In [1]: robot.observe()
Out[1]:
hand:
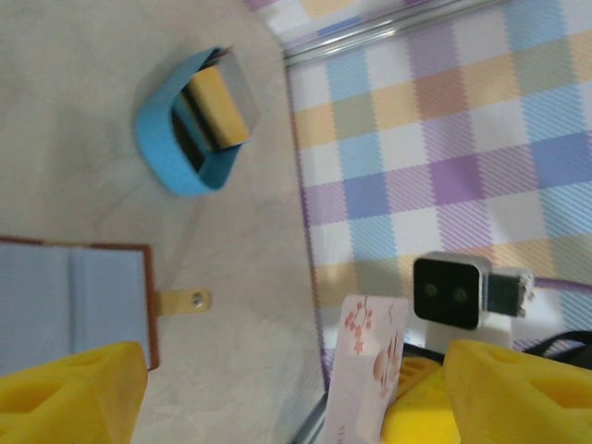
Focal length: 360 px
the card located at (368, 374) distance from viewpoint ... 145 mm
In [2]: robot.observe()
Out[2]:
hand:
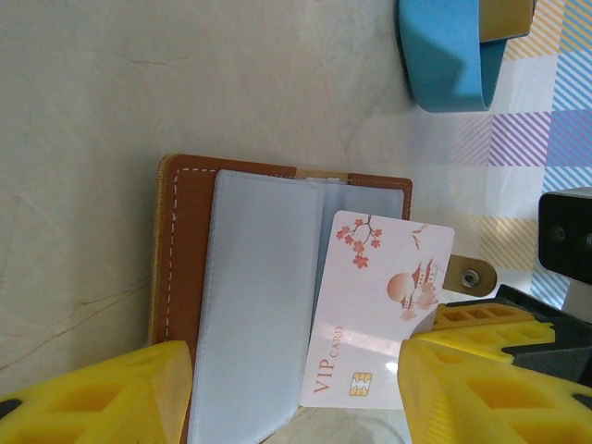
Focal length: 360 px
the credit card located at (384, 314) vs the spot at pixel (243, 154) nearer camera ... the spot at pixel (243, 154)
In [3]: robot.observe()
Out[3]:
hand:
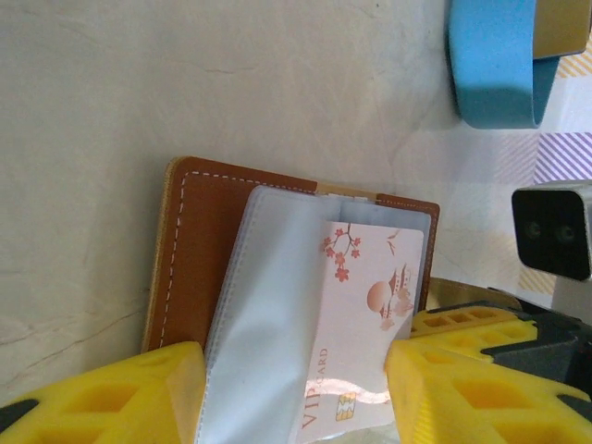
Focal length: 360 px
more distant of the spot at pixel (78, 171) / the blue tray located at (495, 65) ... the blue tray located at (495, 65)
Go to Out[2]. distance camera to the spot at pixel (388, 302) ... 151 mm
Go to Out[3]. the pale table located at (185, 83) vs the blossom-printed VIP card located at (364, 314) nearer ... the pale table
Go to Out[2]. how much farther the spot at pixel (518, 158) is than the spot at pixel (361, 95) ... 430 mm
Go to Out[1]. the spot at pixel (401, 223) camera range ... 740 mm
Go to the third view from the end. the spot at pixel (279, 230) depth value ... 616 mm
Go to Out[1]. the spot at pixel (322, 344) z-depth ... 783 mm
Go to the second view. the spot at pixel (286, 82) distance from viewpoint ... 131 mm
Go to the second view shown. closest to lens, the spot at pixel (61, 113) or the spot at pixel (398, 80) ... the spot at pixel (61, 113)
